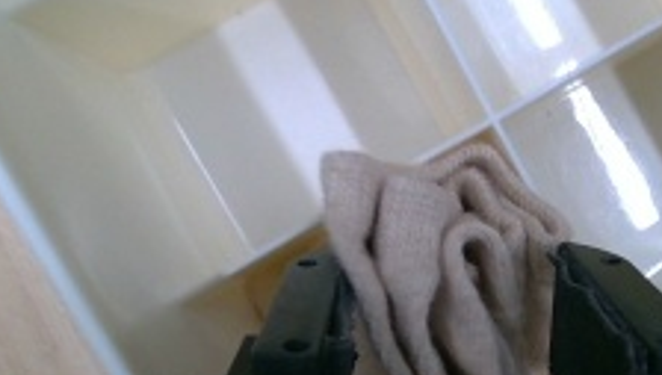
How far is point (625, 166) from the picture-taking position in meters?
0.156

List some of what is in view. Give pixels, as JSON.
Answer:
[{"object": "rolled beige cloth", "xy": [438, 281]}]

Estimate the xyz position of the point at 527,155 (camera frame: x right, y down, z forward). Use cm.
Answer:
(4.9, -0.8, 15.7)

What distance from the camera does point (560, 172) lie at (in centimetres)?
15.7

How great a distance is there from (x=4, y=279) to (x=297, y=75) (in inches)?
3.53

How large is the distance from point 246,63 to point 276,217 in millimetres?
38

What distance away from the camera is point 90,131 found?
0.126 meters

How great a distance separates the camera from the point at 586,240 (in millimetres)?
156

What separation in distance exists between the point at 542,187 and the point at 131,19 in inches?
3.96

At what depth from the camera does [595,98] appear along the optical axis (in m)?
0.157

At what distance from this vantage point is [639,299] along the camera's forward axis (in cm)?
7.5

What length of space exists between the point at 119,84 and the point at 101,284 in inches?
3.11

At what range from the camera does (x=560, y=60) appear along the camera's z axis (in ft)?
0.522

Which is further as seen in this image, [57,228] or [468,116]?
[468,116]

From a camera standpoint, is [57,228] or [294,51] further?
[294,51]

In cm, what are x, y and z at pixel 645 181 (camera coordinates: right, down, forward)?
(8.0, -0.2, 15.6)

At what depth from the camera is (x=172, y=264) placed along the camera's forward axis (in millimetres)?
128
